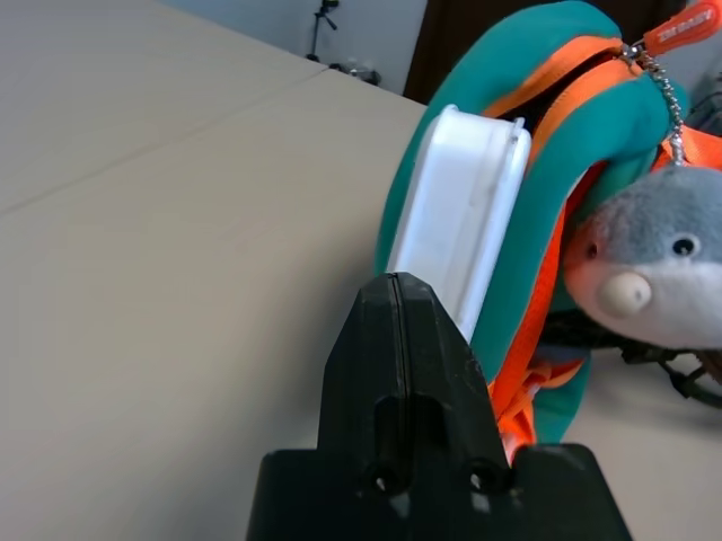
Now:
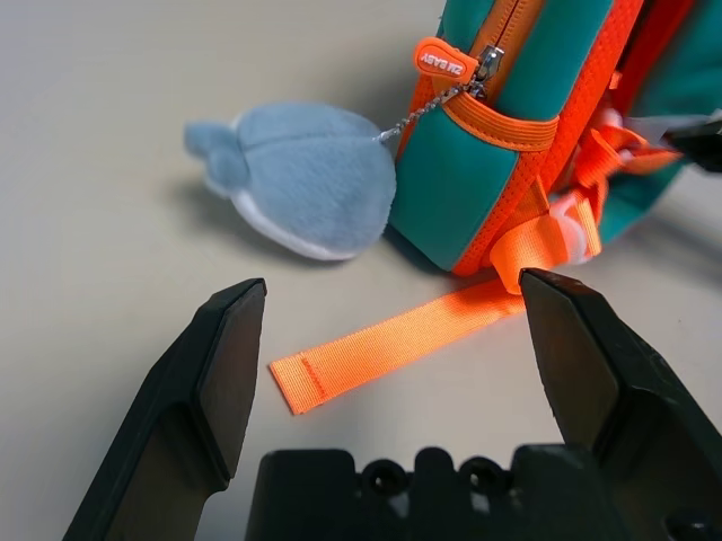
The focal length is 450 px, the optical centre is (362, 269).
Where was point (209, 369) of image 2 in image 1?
on the gripper
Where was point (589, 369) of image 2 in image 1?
on the gripper
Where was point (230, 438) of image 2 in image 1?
on the gripper
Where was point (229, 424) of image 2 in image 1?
on the gripper
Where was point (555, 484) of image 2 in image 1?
on the gripper
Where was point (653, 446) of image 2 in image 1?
on the gripper
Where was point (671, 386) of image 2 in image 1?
on the gripper
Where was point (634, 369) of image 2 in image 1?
on the gripper
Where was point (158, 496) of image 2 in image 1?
on the gripper
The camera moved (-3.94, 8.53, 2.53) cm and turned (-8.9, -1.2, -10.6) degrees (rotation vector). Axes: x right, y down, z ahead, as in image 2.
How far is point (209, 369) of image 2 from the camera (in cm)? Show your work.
Match in image 1: it moves with the camera, so can't triangulate
Estimated depth: about 8.4 cm
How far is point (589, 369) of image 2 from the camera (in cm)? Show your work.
Match in image 1: it moves with the camera, so can't triangulate
Estimated depth: about 8.7 cm
